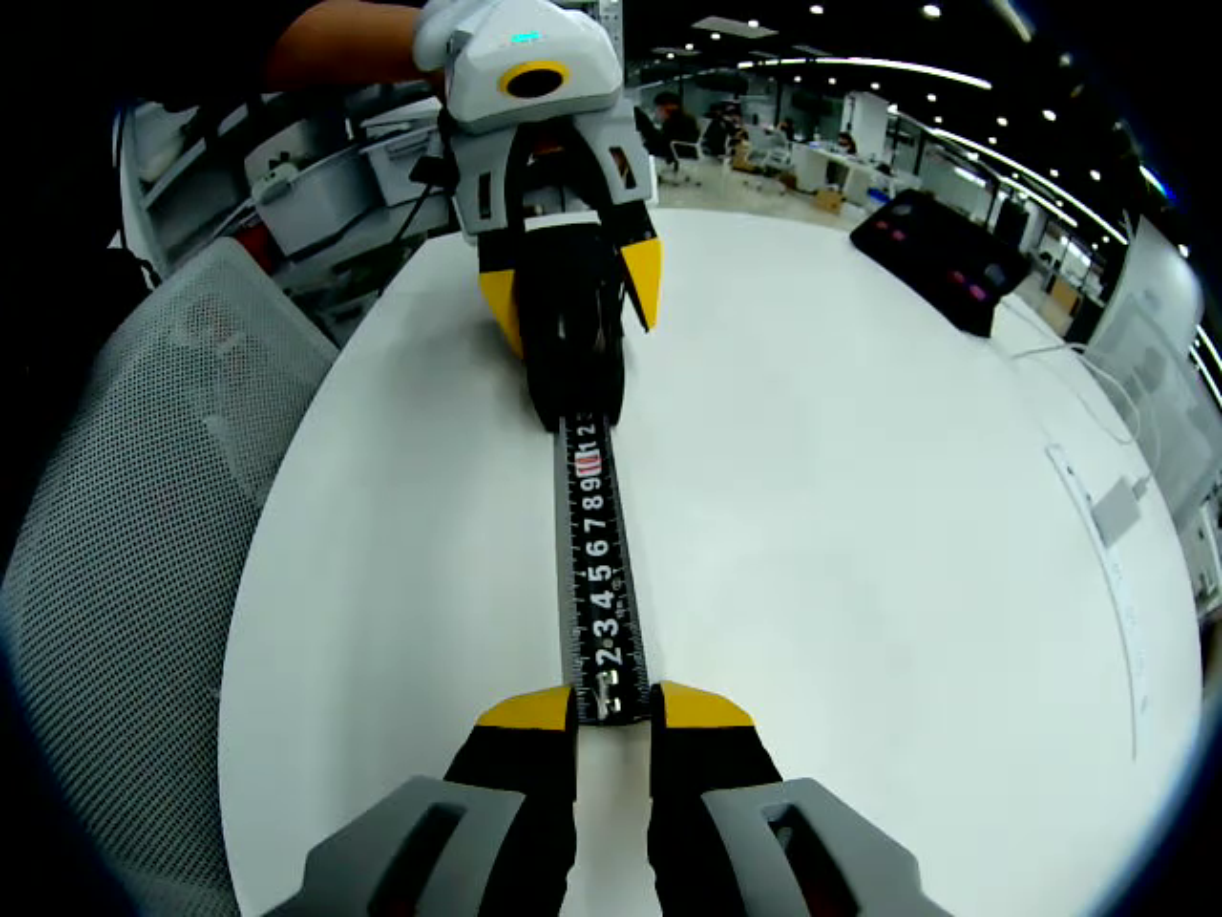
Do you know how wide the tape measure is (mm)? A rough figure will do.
The tape measure: about 26 mm.
